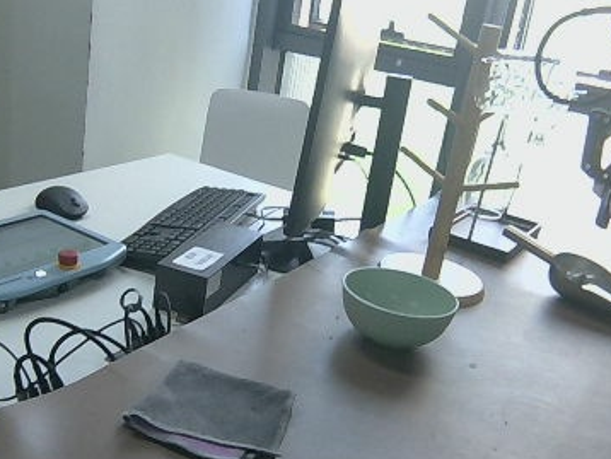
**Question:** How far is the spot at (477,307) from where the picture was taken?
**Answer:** 38.0 inches or so.

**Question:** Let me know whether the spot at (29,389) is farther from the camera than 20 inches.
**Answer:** Yep.

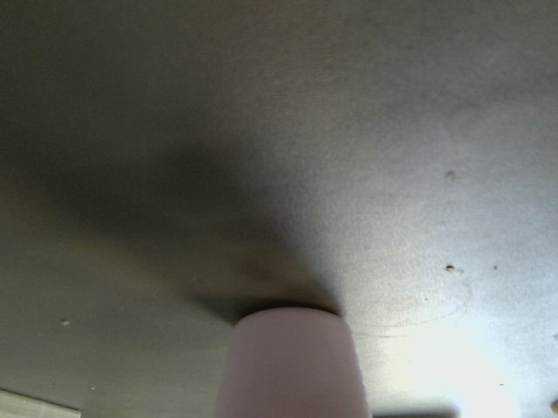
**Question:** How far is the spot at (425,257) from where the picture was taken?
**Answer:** 5.6 inches or so.

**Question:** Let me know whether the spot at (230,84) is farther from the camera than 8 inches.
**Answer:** Nope.

